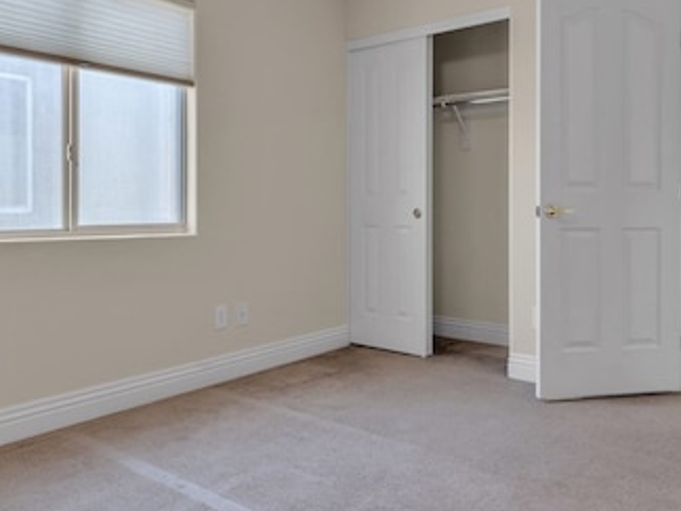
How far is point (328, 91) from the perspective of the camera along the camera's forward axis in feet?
13.3

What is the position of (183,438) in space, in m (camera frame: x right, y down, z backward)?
(-0.65, 0.75, -2.63)

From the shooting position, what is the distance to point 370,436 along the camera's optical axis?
2639 mm

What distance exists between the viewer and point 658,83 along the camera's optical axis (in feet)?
9.89

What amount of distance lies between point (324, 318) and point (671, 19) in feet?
8.70

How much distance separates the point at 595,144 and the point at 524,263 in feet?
2.63

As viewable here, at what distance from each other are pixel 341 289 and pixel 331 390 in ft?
3.55

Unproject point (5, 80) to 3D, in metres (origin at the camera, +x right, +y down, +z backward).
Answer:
(-1.38, -0.72, -2.52)

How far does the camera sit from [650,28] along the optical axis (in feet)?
9.81

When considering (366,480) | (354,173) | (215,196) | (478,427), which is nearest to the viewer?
(366,480)

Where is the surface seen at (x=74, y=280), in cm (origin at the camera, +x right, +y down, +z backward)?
(-119, 11, -279)

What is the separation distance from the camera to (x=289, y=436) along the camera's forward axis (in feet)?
8.67

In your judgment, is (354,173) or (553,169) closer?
(553,169)

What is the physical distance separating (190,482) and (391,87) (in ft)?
9.02

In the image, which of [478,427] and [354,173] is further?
[354,173]

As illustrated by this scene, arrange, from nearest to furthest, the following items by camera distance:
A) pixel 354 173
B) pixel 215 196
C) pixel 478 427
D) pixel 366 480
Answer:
pixel 366 480 < pixel 478 427 < pixel 215 196 < pixel 354 173

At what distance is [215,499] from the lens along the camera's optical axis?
208 cm

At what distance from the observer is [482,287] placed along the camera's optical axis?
4498mm

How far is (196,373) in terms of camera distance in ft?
10.9

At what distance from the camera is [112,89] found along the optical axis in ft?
9.62

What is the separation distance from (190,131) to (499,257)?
234 centimetres

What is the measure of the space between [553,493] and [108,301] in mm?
2065

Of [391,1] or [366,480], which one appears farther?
[391,1]
